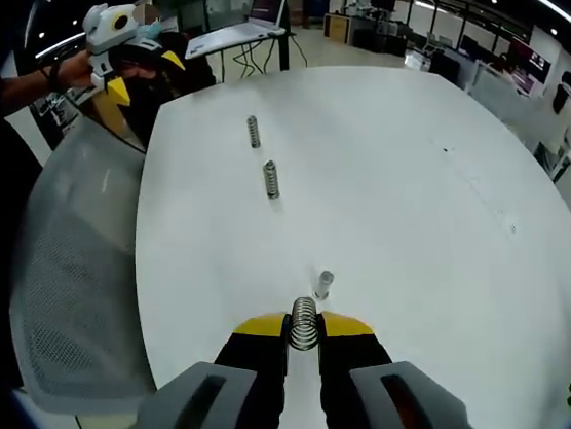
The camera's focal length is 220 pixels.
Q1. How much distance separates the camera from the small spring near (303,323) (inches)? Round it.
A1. 4

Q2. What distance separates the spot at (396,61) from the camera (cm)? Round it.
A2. 316

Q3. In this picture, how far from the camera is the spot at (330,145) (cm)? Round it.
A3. 35

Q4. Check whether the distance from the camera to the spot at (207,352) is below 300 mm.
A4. yes

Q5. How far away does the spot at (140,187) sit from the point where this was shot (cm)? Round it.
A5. 34

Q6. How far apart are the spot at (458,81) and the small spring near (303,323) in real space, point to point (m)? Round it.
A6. 4.72

